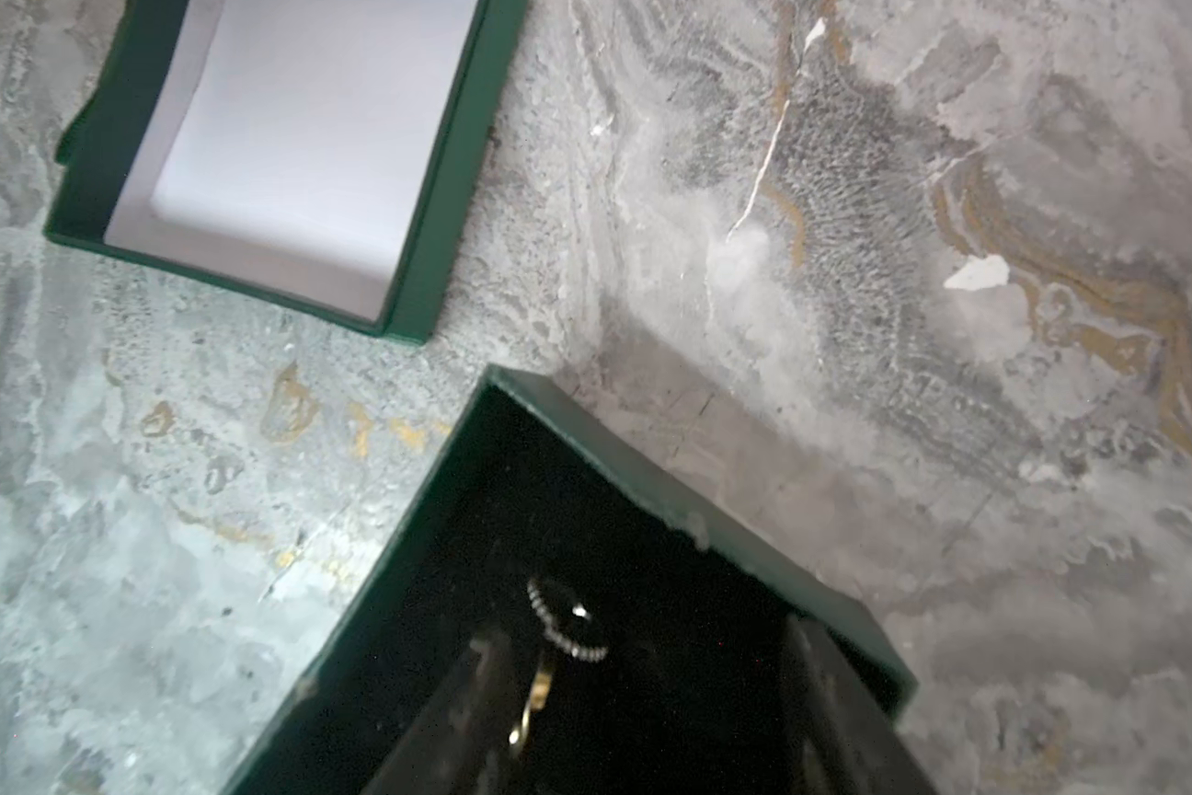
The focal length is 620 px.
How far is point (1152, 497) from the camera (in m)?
0.120
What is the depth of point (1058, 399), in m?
0.124
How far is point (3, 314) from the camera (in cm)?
15.6
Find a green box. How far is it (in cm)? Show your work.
Location: (270, 148)
Endpoints: (114, 39), (484, 145)
Size in pixels = sqrt((484 - 114)**2 + (145 - 39)**2) = 385 px
Actual size ~ 8.9 cm
Depth = focal length * actual size / size in pixels = 620 * 8.9 / 385 = 14.3 cm
